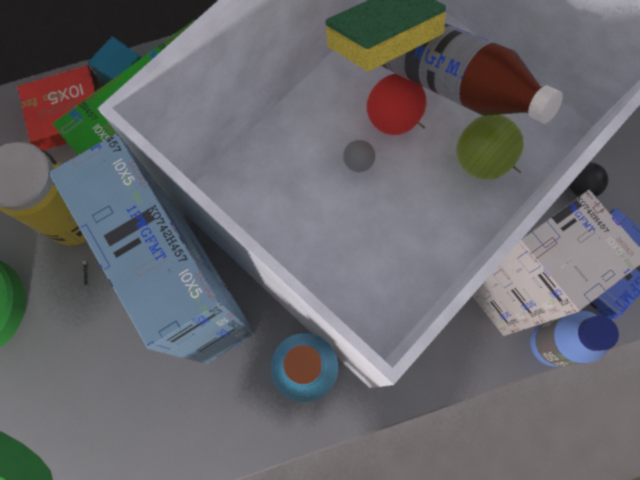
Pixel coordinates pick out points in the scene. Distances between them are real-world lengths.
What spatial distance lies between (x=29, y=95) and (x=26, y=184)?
0.645 feet

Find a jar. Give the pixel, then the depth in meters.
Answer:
(35, 193), 0.524 meters

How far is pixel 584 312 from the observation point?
0.549 metres

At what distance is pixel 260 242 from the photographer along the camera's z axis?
651 mm

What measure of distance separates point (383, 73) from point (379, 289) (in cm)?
25.7

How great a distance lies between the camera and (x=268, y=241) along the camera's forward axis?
651 millimetres

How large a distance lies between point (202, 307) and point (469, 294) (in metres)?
0.187

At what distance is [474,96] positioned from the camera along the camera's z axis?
0.543 metres

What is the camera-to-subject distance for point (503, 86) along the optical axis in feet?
1.733

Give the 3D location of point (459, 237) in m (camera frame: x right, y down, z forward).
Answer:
(0.152, -0.003, 0.650)

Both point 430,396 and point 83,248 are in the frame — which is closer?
point 430,396

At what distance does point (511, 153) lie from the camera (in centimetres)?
60.9

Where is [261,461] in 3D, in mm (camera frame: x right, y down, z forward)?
(-59, 222, 597)

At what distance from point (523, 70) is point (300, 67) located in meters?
0.251

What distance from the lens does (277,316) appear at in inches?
24.93

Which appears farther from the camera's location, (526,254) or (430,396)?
(430,396)

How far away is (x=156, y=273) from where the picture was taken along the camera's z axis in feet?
1.388

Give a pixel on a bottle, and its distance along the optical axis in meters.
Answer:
(574, 339), 0.533 meters

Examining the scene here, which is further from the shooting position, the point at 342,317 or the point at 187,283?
the point at 342,317
